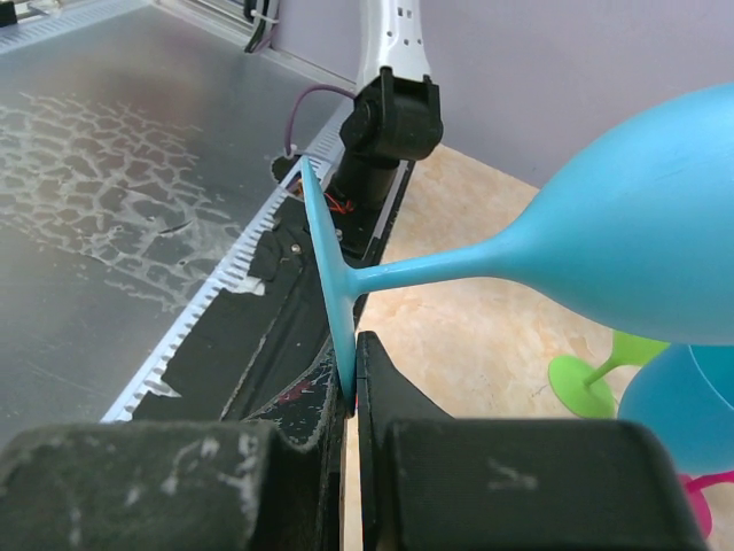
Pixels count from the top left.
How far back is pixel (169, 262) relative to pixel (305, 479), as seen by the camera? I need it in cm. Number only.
33.5
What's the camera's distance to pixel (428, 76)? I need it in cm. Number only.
43.8
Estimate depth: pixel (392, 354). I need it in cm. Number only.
40.3
